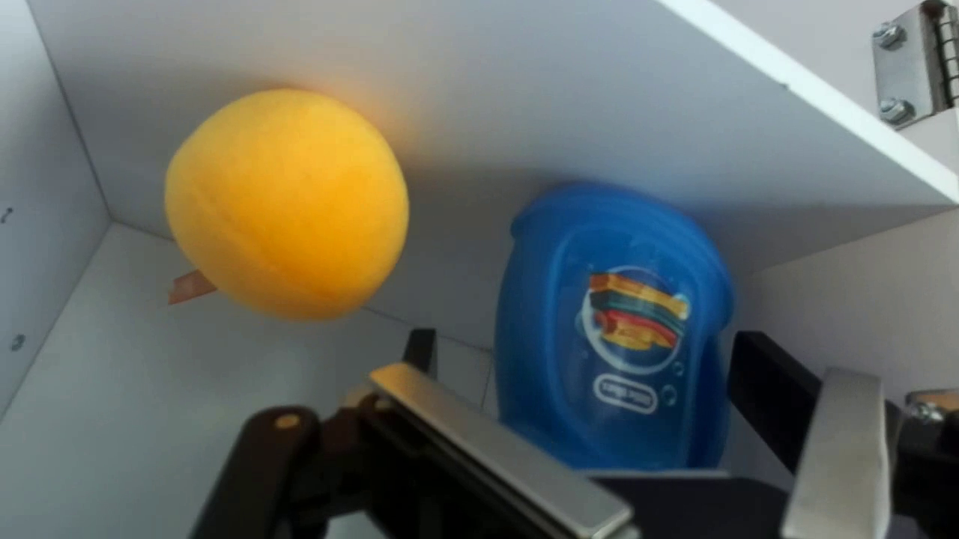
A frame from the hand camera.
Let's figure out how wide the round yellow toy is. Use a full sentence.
The real-world width of the round yellow toy is close to 6.3 cm.

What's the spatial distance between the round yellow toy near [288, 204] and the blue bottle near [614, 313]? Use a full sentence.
Measured point to point, the round yellow toy near [288, 204] and the blue bottle near [614, 313] are 8.8 cm apart.

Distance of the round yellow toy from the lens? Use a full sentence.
Along the camera's viewing axis, the round yellow toy is 13.5 cm out.

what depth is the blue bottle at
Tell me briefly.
The blue bottle is at a depth of 14.6 cm.

